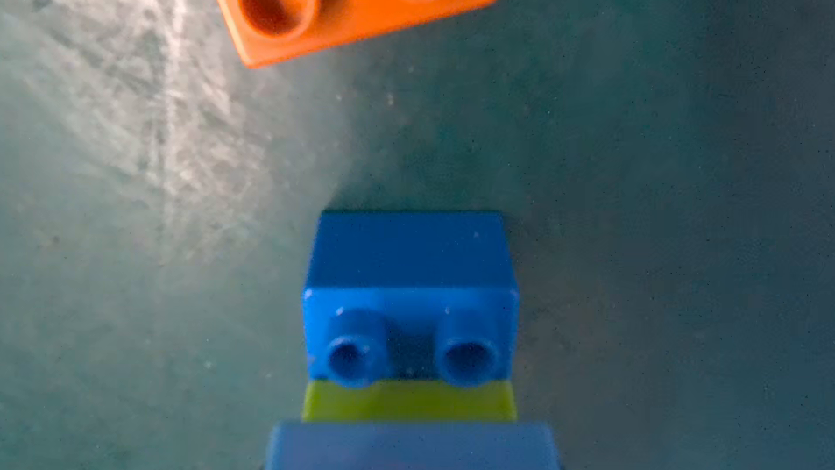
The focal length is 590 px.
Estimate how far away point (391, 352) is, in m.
0.090
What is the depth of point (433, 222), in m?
0.100
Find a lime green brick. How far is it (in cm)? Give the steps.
Location: (400, 399)
Edge pixels: (304, 401), (514, 401)
Size in pixels = 514 - 304 = 210 px
True size: about 3.1 cm
Depth = focal length * true size / size in pixels = 590 * 3.1 / 210 = 8.7 cm
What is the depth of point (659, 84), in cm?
9.4
